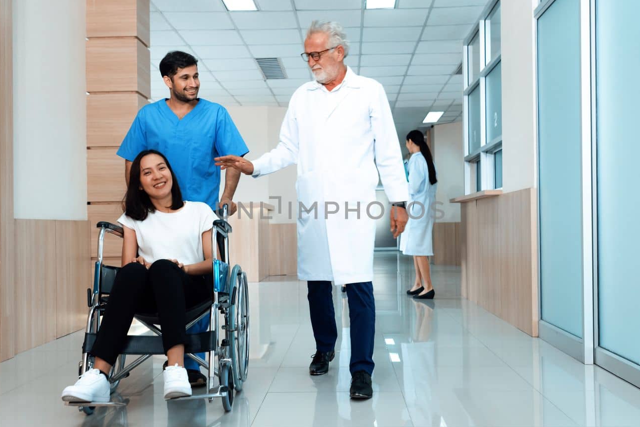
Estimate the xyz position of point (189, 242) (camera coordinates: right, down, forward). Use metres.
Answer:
(-0.48, 0.11, 2.42)

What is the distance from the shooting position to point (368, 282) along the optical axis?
8.65 ft

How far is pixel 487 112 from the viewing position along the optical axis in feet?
17.5

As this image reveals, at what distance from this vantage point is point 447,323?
441 cm

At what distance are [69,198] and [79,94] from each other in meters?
0.78

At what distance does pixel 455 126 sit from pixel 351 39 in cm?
584

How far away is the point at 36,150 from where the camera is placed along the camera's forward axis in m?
3.96

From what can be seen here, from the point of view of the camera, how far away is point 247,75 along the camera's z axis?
804cm

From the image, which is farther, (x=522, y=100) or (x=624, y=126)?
(x=522, y=100)

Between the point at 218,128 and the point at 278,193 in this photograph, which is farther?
the point at 278,193

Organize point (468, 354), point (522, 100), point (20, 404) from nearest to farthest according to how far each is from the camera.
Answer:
point (20, 404), point (468, 354), point (522, 100)

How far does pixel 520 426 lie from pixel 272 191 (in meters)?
8.27

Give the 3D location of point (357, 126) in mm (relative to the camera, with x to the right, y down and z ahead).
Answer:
(152, -354, 2646)

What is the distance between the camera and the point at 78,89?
468cm

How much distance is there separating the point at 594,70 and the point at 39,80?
3174 millimetres

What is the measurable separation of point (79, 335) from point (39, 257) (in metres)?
0.66

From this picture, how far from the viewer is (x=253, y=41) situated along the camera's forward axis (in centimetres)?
664

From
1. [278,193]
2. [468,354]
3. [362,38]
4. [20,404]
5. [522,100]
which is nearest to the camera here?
[20,404]

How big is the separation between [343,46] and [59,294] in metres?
2.58

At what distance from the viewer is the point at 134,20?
489 centimetres

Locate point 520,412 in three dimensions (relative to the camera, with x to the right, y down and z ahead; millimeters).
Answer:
(695, 692, 2257)

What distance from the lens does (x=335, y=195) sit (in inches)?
103
